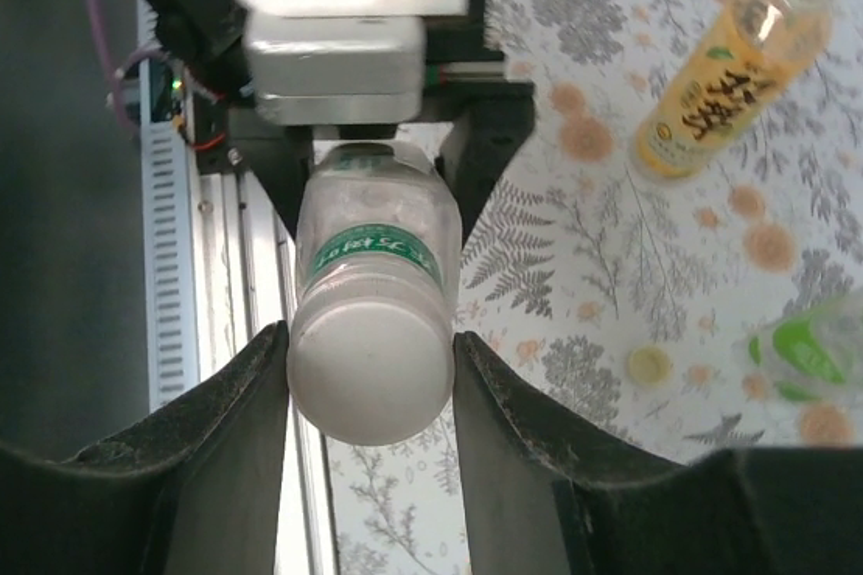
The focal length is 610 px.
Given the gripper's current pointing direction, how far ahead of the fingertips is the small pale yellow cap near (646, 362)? 16.5 cm
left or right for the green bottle right
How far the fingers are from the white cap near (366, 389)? 1.4 cm
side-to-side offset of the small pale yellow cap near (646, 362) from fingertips right 20.7 cm
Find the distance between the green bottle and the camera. 38.3 cm
